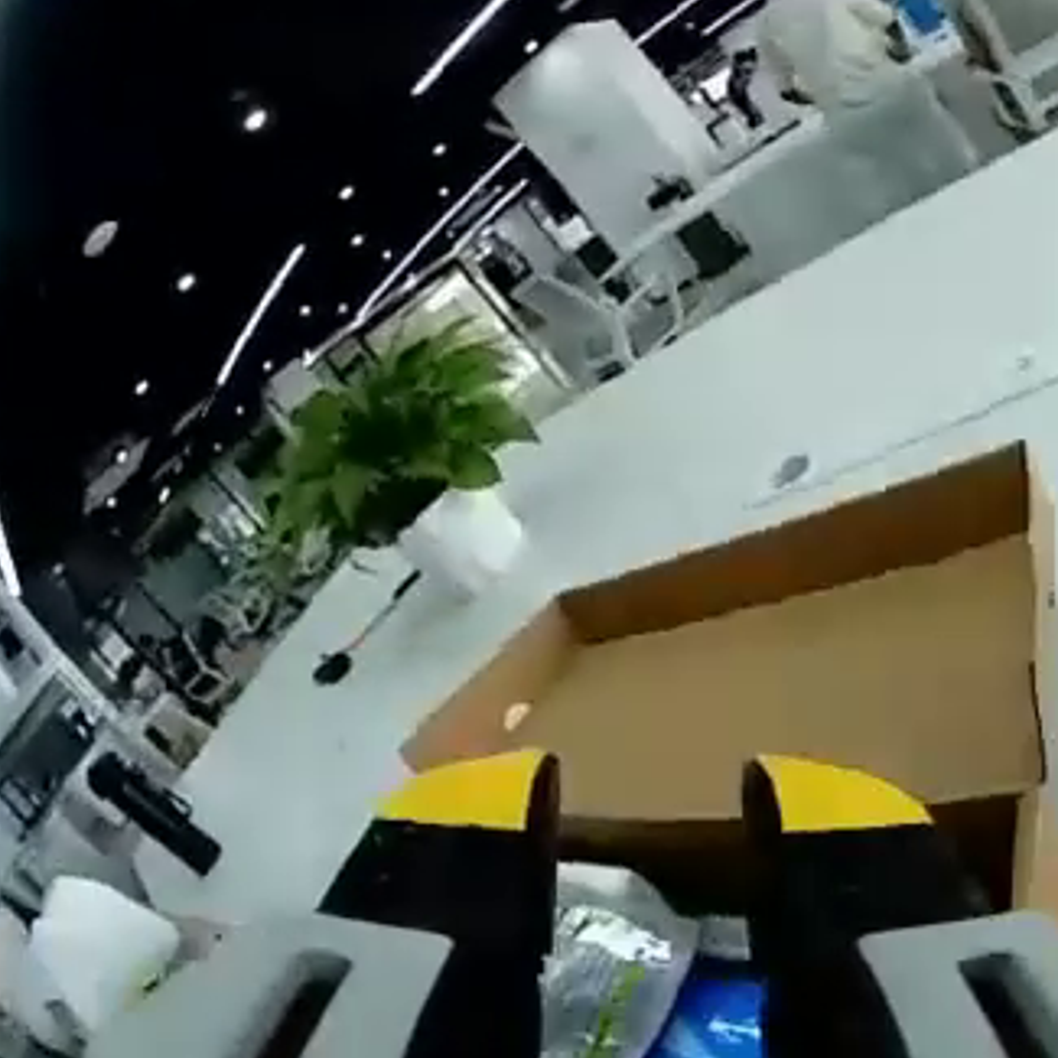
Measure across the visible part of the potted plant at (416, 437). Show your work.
Actual size ≈ 26.2 cm
Opposite edges: (387, 543), (448, 326)
Apparent size = √((448 - 387)² + (543 - 326)²) = 225 px
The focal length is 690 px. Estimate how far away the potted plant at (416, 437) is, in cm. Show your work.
Depth = focal length × actual size / apparent size = 690 × 26.2 / 225 = 80.3 cm
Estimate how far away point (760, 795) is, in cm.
9.9
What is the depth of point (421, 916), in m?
0.06
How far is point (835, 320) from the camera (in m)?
0.77
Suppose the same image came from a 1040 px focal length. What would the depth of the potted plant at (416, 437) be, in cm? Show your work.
Depth = focal length × actual size / apparent size = 1040 × 26.2 / 225 = 121.1 cm
